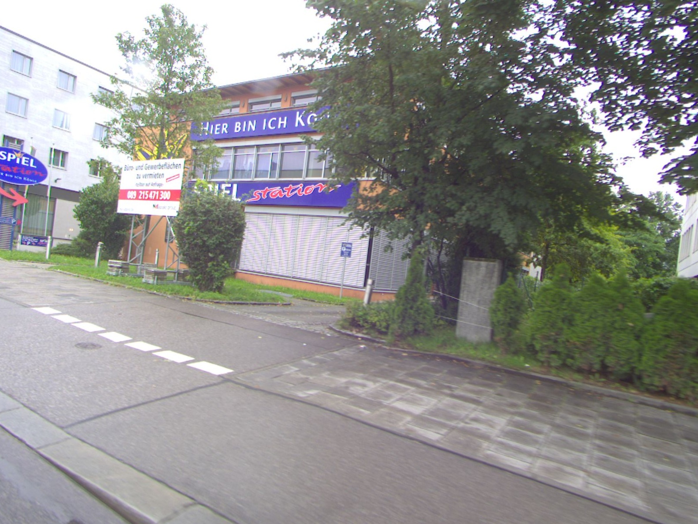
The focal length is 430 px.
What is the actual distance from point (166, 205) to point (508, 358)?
9.62 metres

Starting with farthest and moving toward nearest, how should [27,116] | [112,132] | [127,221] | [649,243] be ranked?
[649,243]
[27,116]
[127,221]
[112,132]

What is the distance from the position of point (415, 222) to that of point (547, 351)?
3.05 m

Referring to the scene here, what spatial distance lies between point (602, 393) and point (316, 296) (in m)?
10.9

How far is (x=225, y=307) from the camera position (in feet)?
32.1

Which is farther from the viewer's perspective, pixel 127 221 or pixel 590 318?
pixel 127 221

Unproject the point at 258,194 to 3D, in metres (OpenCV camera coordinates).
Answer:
(-4.25, -3.03, 20.20)

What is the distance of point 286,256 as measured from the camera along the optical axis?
19297 mm

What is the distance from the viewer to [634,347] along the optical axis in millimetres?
5297

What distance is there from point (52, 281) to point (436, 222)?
387 inches

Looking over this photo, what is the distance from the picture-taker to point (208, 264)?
11.0m

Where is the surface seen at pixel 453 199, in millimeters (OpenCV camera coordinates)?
(1852, -1068, 7716)

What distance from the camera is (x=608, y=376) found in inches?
228

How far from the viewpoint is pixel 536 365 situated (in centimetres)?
601

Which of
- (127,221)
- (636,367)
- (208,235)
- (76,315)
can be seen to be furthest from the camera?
(127,221)

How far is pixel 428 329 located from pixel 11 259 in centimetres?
1618

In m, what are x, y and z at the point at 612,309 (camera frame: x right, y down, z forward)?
(3.33, 0.59, 5.46)

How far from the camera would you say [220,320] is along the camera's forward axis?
8.03m

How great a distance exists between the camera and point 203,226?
10.8 m

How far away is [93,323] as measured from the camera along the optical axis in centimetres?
690

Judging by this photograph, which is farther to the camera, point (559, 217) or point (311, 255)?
point (311, 255)

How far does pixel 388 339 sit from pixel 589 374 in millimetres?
2945
